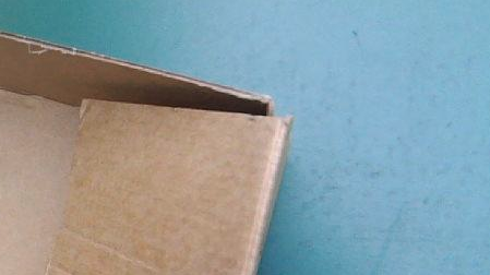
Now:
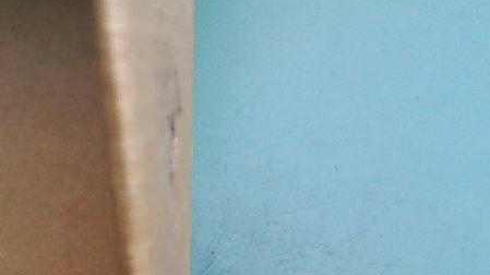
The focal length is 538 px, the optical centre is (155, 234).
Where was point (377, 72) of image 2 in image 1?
out of view
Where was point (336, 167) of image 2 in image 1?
[355, 31]
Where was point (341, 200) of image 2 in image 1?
[374, 83]
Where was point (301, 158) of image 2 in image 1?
[297, 34]
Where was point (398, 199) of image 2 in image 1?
[467, 53]
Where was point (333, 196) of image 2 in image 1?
[360, 81]
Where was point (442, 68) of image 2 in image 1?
out of view
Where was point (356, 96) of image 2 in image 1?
out of view
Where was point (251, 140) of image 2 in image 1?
[213, 28]
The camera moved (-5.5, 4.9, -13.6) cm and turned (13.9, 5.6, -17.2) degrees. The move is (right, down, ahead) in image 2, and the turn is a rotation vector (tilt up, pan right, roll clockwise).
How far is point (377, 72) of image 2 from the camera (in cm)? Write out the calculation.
Match in image 1: out of view, so can't triangulate
Depth ≈ 43.7 cm
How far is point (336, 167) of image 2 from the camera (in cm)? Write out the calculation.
Match in image 1: (355, 31)
Lens distortion: small
Corrected for the turn = (355, 31) rotated by (-13.9, -5.6, 17.2) degrees = (318, 227)
Parallax in y = 227 - 167 = 60 px
Pixels from centre = 227 - 234 = -7 px
Depth = (focal length × move down - pixels from centre × move ahead) / parallax = (538 × 4.9 - (-7) × (-13.6)) / 60 = (2636.2 - 95.2) / 60 = 2541 / 60 = 42.4 cm
